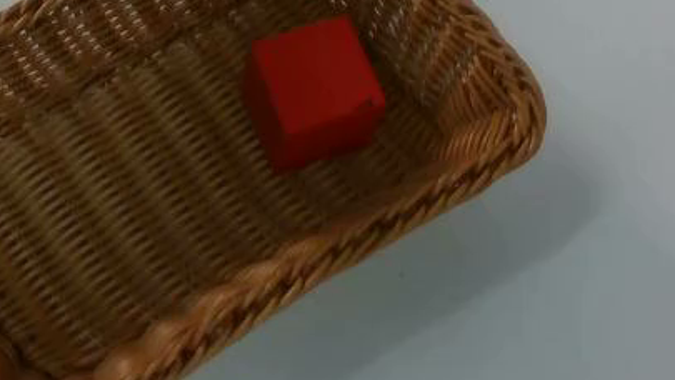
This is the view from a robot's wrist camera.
(1) The cube width?
Solution: around 6.5 centimetres
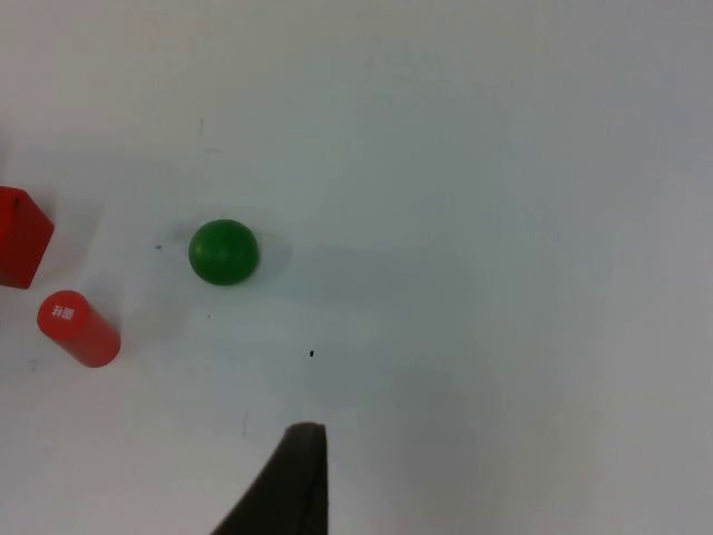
(2) The ball width?
Solution: around 4.5 centimetres
